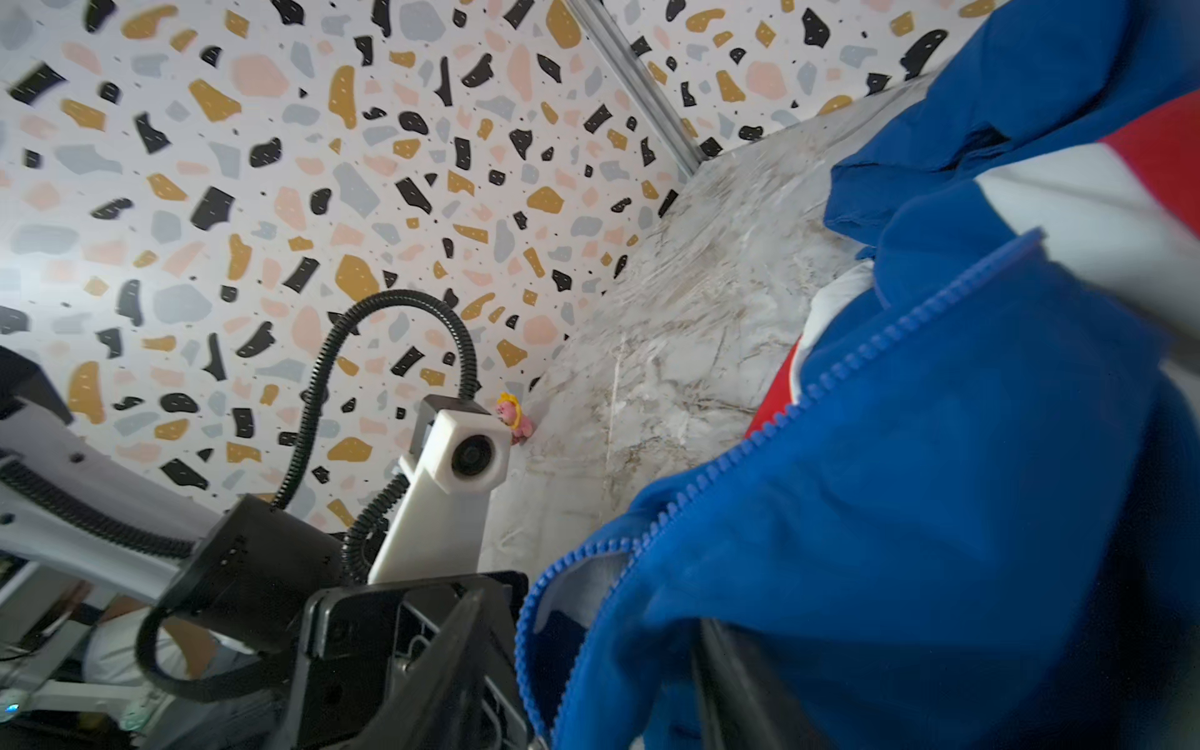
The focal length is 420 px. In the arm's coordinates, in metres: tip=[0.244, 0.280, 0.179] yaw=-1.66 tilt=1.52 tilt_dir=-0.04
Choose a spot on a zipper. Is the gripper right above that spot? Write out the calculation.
Zipper: pixel (1014, 248)
Going straight down, the gripper lands: below the image
Gap right in the image ≈ 0.108 m
Gap up in the image ≈ 0.025 m
Image right, in the arm's axes = (cos(yaw), sin(yaw)) = (cos(-1.66), sin(-1.66)) = (-0.089, -0.996)
Image up, in the arm's axes = (-sin(yaw), cos(yaw)) = (0.996, -0.089)
Move = gap right * image right + gap up * image up = 0.108 * (-0.089, -0.996) + 0.025 * (0.996, -0.089) = (0.015, -0.110) m
Target = tip + move = (0.244, 0.280) + (0.015, -0.110) = (0.259, 0.170) m
Distance to move = sqrt(0.015^2 + (-0.110)^2) = 0.111 m
Lined up (within 0.02 m)? 0.111 >= 0.02, so no
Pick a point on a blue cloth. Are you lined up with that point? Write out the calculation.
Blue cloth: pixel (1064, 69)
Going straight down, the gripper lands: below the image
Gap right in the image ≈ 0.262 m
Gap up in the image ≈ 0.213 m
Image right, in the arm's axes = (cos(yaw), sin(yaw)) = (cos(-1.66), sin(-1.66)) = (-0.089, -0.996)
Image up, in the arm's axes = (-sin(yaw), cos(yaw)) = (0.996, -0.089)
Move = gap right * image right + gap up * image up = 0.262 * (-0.089, -0.996) + 0.213 * (0.996, -0.089) = (0.189, -0.280) m
Target = tip + move = (0.244, 0.280) + (0.189, -0.280) = (0.433, 0.000) m
Distance to move = sqrt(0.189^2 + (-0.280)^2) = 0.338 m
Lined up (within 0.02 m)? 0.338 >= 0.02, so no
